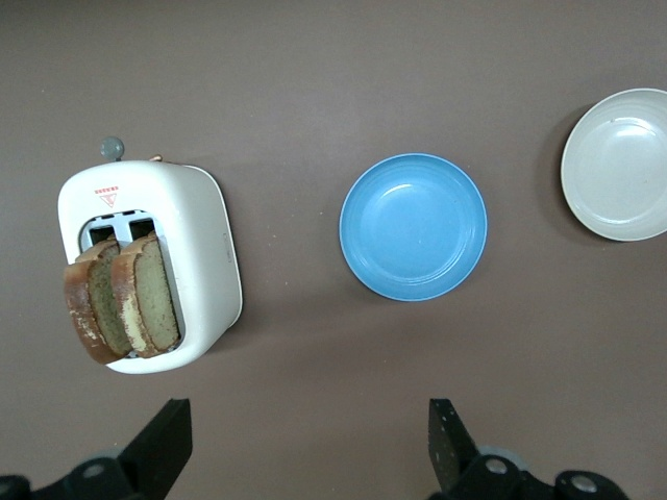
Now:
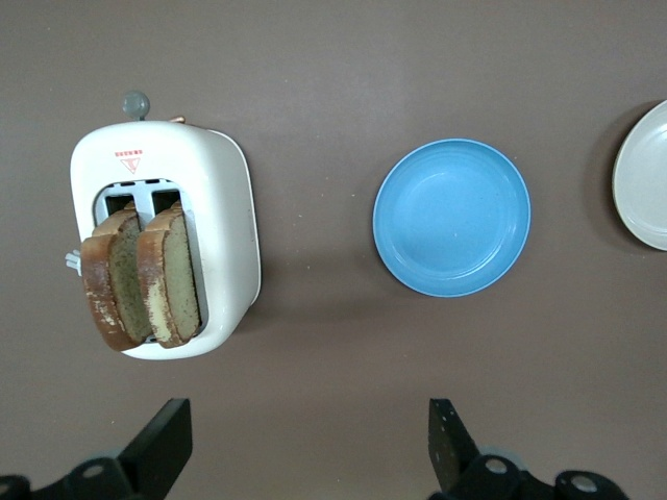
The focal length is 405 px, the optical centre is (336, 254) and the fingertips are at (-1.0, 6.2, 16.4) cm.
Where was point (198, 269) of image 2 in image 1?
[173, 287]
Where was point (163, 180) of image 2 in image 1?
[137, 211]
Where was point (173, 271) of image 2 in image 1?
[146, 288]
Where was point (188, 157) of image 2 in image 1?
[158, 190]
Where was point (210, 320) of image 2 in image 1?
[187, 332]
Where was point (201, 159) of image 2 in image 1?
[170, 190]
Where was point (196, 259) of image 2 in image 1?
[171, 279]
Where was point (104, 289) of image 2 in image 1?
[85, 307]
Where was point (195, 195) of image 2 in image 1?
[166, 222]
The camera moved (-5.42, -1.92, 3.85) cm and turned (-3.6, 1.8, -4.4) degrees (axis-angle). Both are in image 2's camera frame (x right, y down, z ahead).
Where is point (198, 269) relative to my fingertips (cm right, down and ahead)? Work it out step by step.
In image 1: (173, 287)
Lens distortion: small
With the camera's turn undone = (173, 287) rotated by (3.6, -1.8, 4.4) degrees = (157, 249)
Disparity in x = 157 - 198 = -41 px
Pixels from centre = 157 - 336 = -179 px
Depth = (focal length × move right - pixels from centre × move ahead) / disparity = (405 × (-5.42) - (-179) × 3.85) / (-41) = (-2195.1 - (-689.15)) / (-41) = -1505.95 / (-41) = 36.7 cm
Right of the camera = (x - centre x) × depth / focal length = (198 - 336) × 36.7 / 405 = -12.5 cm
Down from the camera = (y - centre y) × depth / focal length = (269 - 254) × 36.7 / 405 = 1.4 cm
Offset = (right, down, depth) - fingertips = (-12.5, 1.4, 36.7) - (-1.0, 6.2, 16.4) = (-11.5, -4.8, 20.3) cm
Between the fingers? no
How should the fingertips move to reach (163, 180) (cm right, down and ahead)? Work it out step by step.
In image 1: (137, 211)
Lens distortion: small
With the camera's turn undone = (137, 211) rotated by (3.6, -1.8, 4.4) degrees = (124, 168)
Disparity in x = 124 - 163 = -39 px
Pixels from centre = 124 - 336 = -212 px
Depth = (focal length × move right - pixels from centre × move ahead) / disparity = (405 × (-5.42) - (-212) × 3.85) / (-39) = (-2195.1 - (-816.2)) / (-39) = -1378.9 / (-39) = 35.4 cm
Right of the camera ≈ -15.3 cm
Down from the camera ≈ -6.5 cm
Offset = (right, down, depth) - fingertips = (-15.3, -6.5, 35.4) - (-1.0, 6.2, 16.4) = (-14.3, -12.7, 19.0) cm
Between the fingers? no
